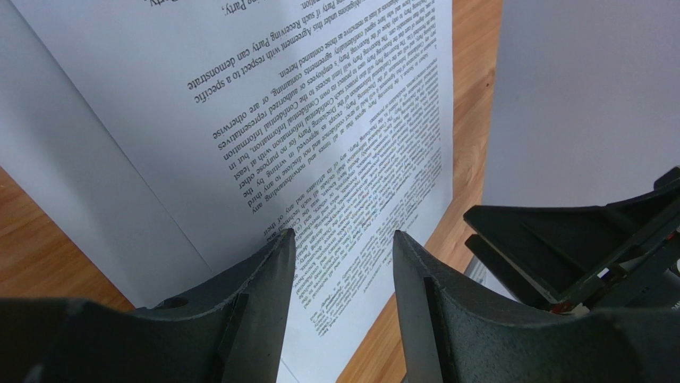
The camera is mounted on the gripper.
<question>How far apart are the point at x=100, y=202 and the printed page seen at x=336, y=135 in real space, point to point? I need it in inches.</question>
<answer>3.8</answer>
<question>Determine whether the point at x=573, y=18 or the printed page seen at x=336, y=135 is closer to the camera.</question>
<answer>printed page seen at x=336, y=135</answer>
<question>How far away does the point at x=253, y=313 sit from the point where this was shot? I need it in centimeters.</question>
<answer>8.1</answer>
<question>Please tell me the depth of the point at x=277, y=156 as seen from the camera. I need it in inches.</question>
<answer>5.2</answer>
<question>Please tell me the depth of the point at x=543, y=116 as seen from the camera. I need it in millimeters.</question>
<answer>353</answer>
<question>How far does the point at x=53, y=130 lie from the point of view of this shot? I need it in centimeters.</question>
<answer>7.5</answer>
